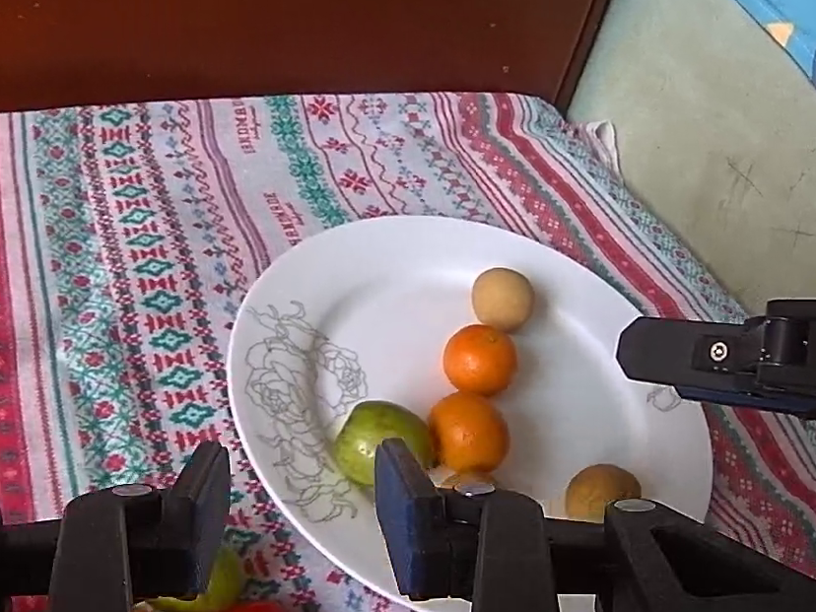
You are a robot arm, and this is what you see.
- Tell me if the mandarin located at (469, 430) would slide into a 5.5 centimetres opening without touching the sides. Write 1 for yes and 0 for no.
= 1
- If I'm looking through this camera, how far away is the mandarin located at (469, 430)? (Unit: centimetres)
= 24.5
